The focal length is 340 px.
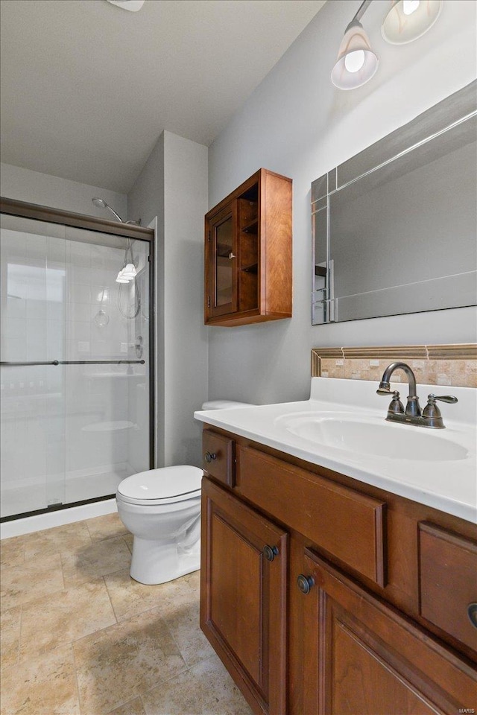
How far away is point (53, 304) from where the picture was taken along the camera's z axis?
7.38ft

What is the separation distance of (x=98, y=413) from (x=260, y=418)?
1.78 m

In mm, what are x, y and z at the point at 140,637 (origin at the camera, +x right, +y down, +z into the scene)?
(-365, 1041, 1247)

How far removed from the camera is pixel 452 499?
43cm

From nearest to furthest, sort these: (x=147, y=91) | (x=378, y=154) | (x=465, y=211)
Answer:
(x=465, y=211), (x=378, y=154), (x=147, y=91)

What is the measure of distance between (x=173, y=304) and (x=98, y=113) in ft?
4.16

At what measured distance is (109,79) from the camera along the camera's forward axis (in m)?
1.85

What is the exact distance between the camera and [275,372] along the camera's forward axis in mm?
1703

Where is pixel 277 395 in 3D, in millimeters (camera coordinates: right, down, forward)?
(196, 193, 1682)

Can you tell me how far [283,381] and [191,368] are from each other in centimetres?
91

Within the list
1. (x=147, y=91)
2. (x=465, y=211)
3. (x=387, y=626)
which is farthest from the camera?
(x=147, y=91)

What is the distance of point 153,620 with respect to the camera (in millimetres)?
1328

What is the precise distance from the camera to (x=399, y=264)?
1.10m

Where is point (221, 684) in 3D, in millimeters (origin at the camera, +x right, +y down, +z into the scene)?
(-53, 1042, 1066)

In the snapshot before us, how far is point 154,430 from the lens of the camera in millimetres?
2402

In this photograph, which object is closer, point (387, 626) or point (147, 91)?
point (387, 626)

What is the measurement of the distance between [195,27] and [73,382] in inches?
81.7

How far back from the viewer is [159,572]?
5.09 ft

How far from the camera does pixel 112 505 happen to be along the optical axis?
7.54 feet

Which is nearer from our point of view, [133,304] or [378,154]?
[378,154]

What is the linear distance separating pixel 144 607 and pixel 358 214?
1794 millimetres

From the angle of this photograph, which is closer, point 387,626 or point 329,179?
point 387,626

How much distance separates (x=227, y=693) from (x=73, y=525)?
4.92 feet
